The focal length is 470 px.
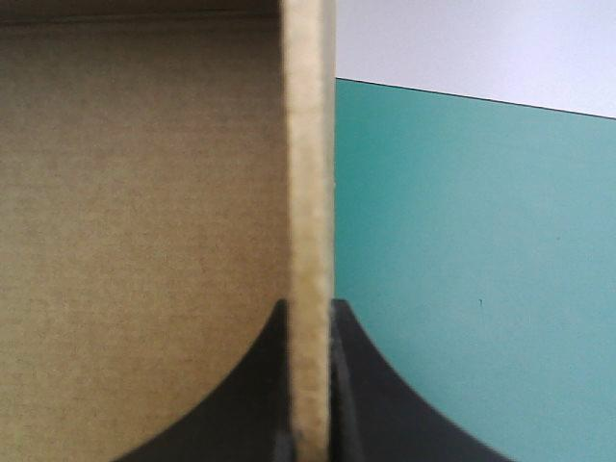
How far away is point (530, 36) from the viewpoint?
534mm

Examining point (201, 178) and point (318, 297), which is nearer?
point (318, 297)

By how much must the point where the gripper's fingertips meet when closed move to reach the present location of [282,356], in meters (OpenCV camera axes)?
(-0.006, -0.004, -0.033)

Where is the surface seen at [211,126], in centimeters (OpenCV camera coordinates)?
(-3.1, -2.7, 15.6)

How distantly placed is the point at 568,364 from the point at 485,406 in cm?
7.1

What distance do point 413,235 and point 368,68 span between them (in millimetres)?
230

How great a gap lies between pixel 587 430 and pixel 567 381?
0.114 ft

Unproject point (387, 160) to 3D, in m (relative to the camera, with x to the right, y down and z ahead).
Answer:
(0.085, -0.051, 0.501)

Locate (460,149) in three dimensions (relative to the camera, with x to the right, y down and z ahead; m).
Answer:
(0.156, -0.060, 0.484)

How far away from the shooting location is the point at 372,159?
1.661ft

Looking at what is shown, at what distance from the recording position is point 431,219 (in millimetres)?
453

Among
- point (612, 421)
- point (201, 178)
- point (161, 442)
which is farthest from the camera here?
point (612, 421)

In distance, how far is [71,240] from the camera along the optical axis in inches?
6.53

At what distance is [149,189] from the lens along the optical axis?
159 millimetres

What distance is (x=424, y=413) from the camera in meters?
0.073

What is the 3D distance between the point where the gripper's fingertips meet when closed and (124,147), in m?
0.089

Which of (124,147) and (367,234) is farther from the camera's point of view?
(367,234)

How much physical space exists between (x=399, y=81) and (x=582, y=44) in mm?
192

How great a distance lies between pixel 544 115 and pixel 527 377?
25.8 centimetres

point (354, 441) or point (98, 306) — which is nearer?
point (354, 441)

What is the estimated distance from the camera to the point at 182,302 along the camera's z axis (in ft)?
0.536

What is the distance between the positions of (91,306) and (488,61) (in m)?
0.499

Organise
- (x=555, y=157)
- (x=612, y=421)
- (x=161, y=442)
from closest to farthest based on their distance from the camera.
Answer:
(x=161, y=442), (x=612, y=421), (x=555, y=157)

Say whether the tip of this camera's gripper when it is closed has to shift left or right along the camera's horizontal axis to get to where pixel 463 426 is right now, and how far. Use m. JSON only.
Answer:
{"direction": "right", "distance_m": 0.117}

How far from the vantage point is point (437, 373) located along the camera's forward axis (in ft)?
1.267

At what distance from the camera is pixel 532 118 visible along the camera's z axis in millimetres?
480

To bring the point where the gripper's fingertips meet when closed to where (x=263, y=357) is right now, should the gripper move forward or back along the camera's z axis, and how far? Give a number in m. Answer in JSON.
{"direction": "back", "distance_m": 0.033}
